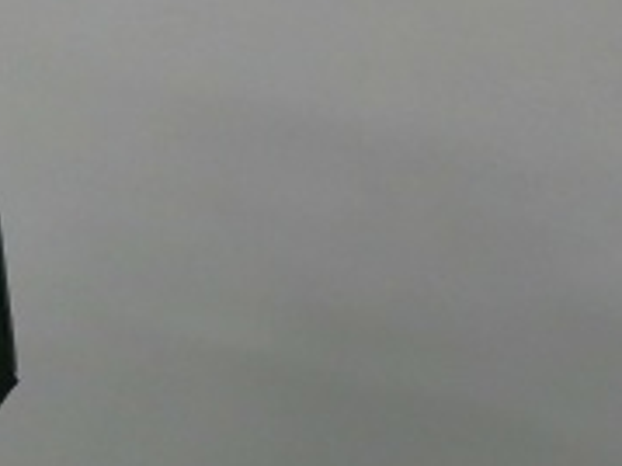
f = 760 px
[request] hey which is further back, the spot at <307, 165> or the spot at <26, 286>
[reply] The spot at <307, 165>.
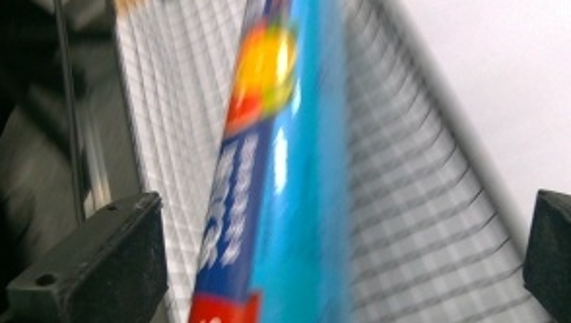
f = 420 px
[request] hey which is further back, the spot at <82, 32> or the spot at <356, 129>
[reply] The spot at <82, 32>.
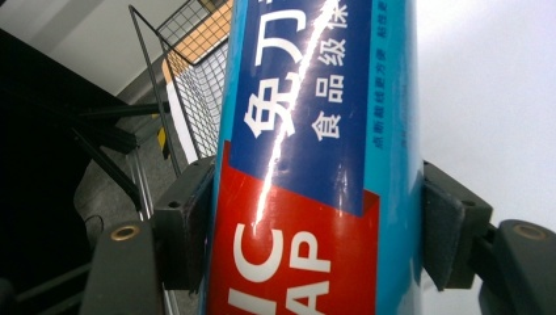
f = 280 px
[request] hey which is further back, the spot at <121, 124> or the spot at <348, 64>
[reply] The spot at <121, 124>.
